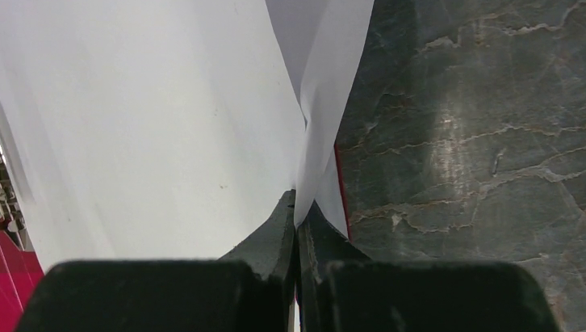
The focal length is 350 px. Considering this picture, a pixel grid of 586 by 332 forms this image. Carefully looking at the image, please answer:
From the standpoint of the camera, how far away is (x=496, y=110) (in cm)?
13.6

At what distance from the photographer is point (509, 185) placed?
0.142 meters

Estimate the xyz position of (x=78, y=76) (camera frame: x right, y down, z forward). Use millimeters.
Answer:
(-119, -50, 194)

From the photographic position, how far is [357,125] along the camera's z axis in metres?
0.155

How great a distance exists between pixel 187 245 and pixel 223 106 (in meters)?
0.086

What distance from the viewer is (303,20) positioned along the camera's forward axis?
0.150 meters

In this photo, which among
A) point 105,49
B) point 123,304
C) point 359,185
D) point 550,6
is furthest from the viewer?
point 105,49

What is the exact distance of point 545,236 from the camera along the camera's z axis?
0.470 ft

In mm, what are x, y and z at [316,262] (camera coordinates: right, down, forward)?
(5, 20, 75)

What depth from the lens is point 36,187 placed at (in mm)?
228

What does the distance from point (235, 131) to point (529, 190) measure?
0.132m

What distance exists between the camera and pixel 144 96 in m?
0.183

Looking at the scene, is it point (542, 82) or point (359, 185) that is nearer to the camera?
point (542, 82)

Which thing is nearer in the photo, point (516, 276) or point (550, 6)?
point (516, 276)

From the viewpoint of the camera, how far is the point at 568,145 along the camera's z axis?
0.132 m

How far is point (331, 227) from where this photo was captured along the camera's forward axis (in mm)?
100

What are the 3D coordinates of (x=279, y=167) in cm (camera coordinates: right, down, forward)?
(-0.6, 0.1, 16.8)

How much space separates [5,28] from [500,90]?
259 mm

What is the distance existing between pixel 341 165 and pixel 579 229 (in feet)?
0.329

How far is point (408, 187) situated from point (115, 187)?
0.166m

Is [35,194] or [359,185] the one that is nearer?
[359,185]

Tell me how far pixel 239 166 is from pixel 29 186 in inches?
6.06

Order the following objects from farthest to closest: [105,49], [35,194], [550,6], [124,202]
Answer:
[35,194]
[124,202]
[105,49]
[550,6]
